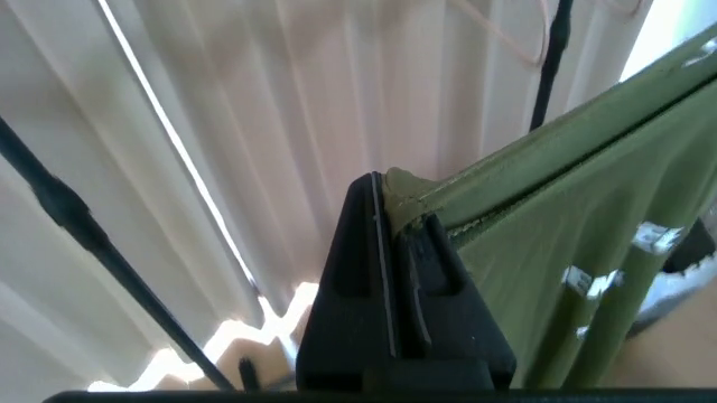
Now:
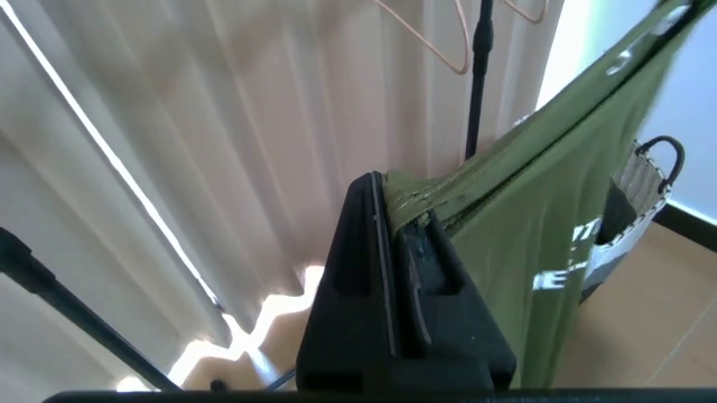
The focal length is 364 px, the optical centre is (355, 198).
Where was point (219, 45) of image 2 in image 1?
[280, 29]
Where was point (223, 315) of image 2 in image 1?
[258, 297]
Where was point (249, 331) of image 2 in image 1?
[281, 315]
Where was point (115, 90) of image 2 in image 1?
[180, 67]
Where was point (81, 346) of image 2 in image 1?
[127, 309]
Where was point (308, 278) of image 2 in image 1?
hidden
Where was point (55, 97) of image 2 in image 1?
[125, 70]
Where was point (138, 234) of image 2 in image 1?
[187, 209]
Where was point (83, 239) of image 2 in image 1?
[138, 208]
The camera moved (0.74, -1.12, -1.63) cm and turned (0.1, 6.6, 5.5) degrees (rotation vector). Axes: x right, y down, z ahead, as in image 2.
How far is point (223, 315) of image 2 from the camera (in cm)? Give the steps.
Same point in image 1: (258, 297)
Lens distortion: small
Corrected for the turn = (258, 297) rotated by (-0.1, -6.6, -5.5) degrees = (222, 313)
Shift in y = 313 − 315 = -2 px, too small to triangulate
Estimated depth ≈ 101.0 cm
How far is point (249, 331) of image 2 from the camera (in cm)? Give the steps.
Same point in image 1: (281, 315)
Lens distortion: small
Corrected for the turn = (281, 315) rotated by (-0.1, -6.6, -5.5) degrees = (248, 328)
Shift in y = 328 − 331 = -3 px, too small to triangulate
Estimated depth ≈ 109.2 cm
